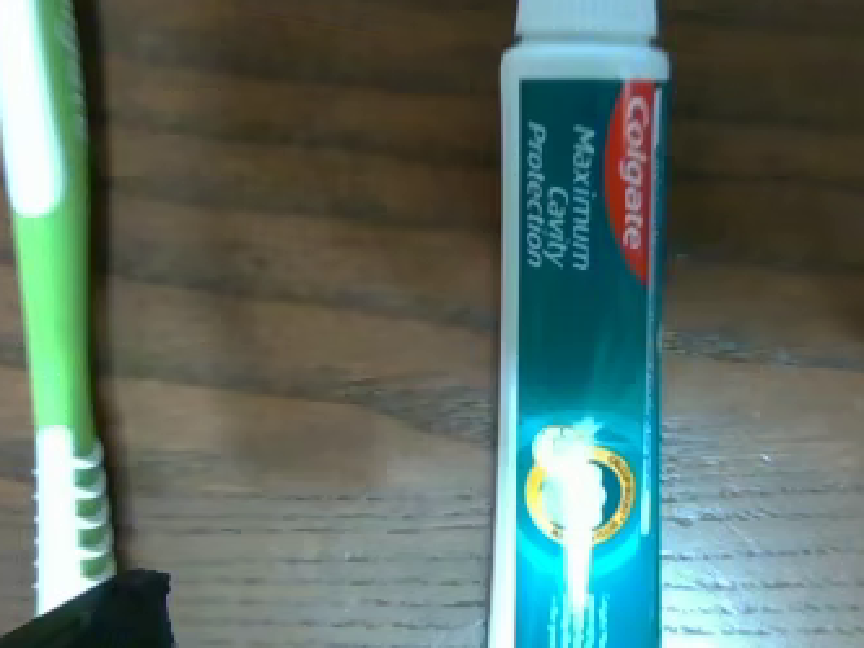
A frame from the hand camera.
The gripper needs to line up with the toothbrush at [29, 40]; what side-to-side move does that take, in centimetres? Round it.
left: 7 centimetres

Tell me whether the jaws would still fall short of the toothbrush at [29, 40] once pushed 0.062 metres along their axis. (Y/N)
N

